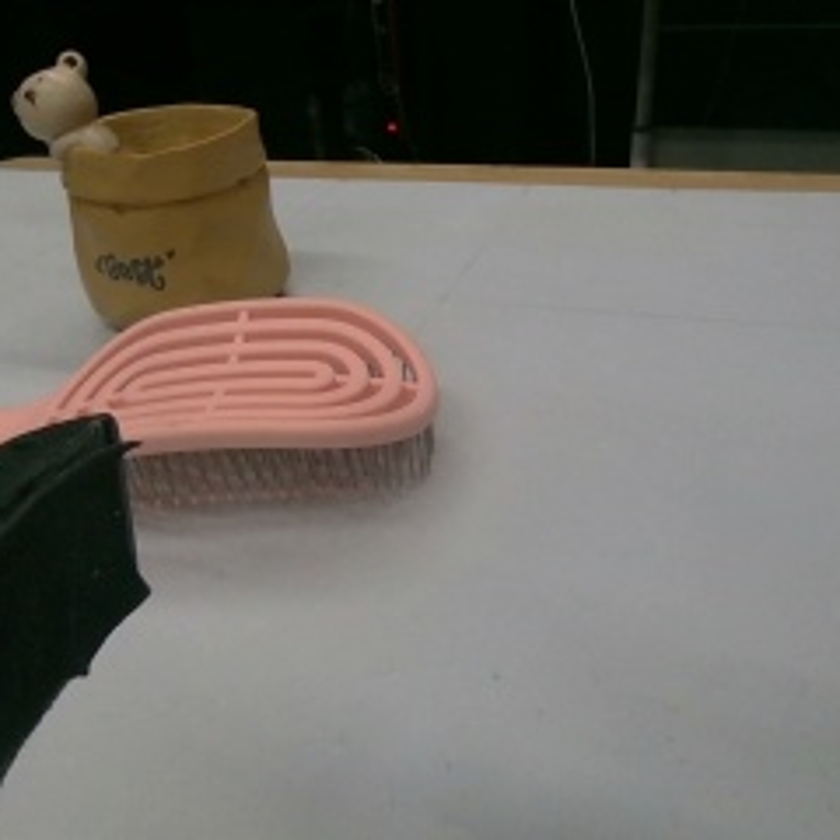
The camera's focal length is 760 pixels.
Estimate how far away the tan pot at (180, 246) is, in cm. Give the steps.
Physical size ~ 7.5 cm
Opposite edges: (74, 229), (266, 189)
Apparent size = sqrt((266 - 74)**2 + (229 - 189)**2) = 196 px
Depth = focal length * physical size / apparent size = 760 * 7.5 / 196 = 29.1 cm
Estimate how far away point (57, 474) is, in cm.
7.4
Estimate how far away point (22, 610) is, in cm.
6.8
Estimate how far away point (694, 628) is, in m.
0.171
